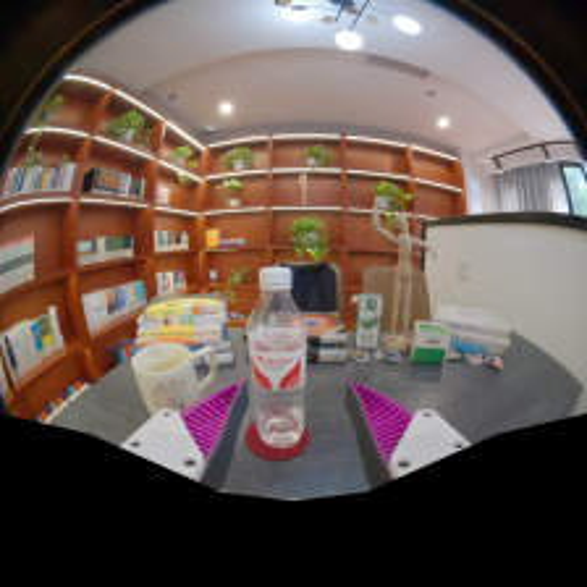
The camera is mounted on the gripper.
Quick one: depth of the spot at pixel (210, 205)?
98.1 inches
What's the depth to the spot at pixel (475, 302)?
31.1 inches
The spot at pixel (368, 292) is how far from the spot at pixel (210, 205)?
87.0 inches
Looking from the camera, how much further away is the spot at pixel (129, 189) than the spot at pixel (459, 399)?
39.3 inches
